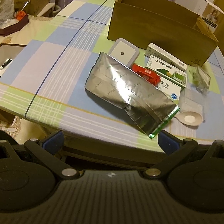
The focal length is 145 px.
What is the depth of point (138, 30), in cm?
38.7
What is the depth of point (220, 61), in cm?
56.2
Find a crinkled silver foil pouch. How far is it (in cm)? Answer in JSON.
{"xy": [127, 93], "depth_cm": 27.1}
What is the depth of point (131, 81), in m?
0.278
